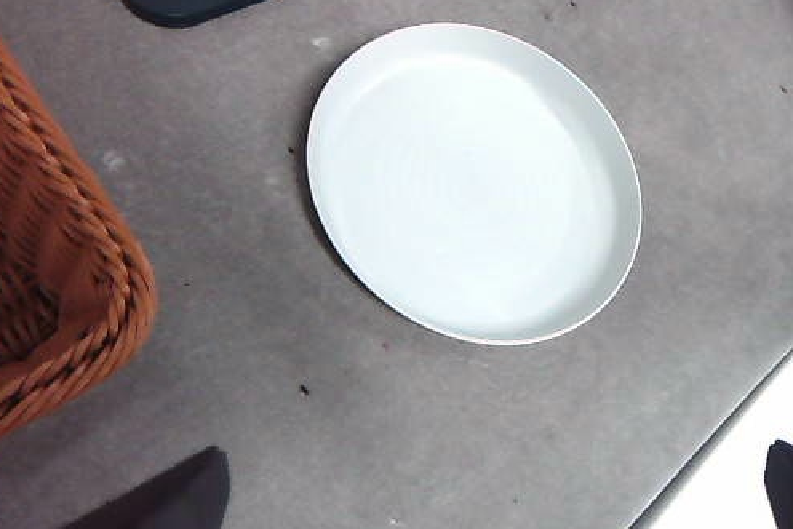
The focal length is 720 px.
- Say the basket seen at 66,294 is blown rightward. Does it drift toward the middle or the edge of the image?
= the middle
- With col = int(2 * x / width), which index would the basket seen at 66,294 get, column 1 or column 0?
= column 0
